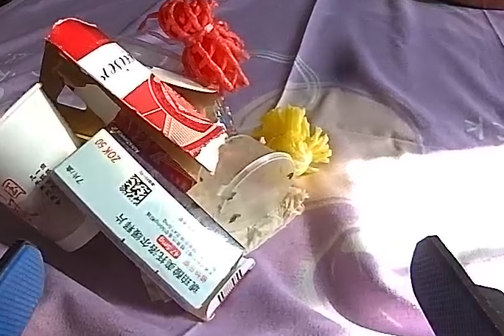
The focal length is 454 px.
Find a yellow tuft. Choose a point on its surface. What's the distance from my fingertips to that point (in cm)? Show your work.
Where the fingertips would meet: pixel (234, 239), depth ≈ 12.9 cm
Yellow tuft: pixel (297, 133), depth ≈ 28.5 cm
Forward = object depth - fingertip depth = 28.5 - 12.9 = 15.6 cm
Right of the fingertips ≈ 4.1 cm
Down from the fingertips ≈ -2.5 cm
Straight-line distance = √(forward² + right² + down²) = √(15.6² + 4.1² + (-2.5)²) = 16.3 cm
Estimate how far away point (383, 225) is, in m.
0.256
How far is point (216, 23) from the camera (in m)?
0.279
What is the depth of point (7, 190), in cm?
22.1
